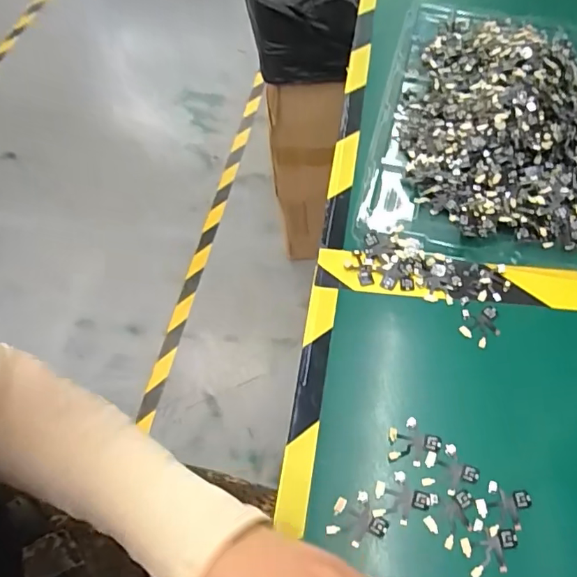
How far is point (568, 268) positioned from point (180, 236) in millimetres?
1251

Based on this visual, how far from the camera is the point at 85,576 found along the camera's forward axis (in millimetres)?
378

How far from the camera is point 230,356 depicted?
4.217ft

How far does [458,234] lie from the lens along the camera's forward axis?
0.41m

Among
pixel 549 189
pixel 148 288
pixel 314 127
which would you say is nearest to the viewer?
pixel 549 189

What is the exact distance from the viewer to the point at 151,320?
1339 mm

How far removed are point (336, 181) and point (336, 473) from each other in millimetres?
268

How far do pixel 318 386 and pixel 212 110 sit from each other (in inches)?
64.65

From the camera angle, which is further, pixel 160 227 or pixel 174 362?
pixel 160 227

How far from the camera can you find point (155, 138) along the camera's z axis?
1.89 m

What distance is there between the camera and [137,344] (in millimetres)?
1310

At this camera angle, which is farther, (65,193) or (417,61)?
(65,193)

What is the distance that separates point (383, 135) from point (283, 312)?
861 millimetres

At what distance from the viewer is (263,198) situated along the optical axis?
154.1 cm

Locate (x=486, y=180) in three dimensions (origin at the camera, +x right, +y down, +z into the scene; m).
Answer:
(0.181, -0.097, 0.444)

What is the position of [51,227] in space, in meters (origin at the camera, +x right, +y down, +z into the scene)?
(-0.689, -0.169, 1.644)

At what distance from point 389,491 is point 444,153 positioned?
31.4 centimetres

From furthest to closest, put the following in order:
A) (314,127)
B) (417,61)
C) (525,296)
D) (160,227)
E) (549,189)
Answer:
(160,227) → (314,127) → (417,61) → (549,189) → (525,296)

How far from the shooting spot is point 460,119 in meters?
0.49

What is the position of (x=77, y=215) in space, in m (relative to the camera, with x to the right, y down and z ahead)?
(-0.624, -0.207, 1.672)

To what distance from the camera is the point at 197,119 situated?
184.4 centimetres

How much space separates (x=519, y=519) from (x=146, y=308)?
1.20m
